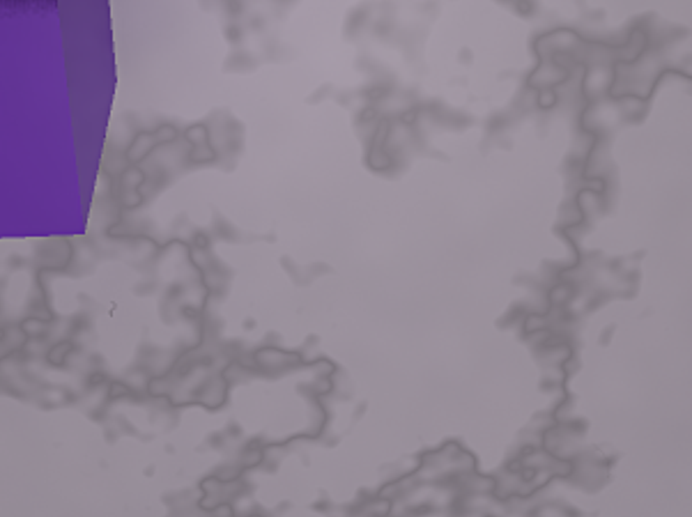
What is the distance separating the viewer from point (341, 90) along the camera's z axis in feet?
0.762

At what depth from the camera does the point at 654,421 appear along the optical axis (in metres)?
0.277

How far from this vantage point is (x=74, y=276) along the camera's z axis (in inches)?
9.71

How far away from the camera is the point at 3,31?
159 mm

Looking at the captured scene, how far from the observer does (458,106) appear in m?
0.236
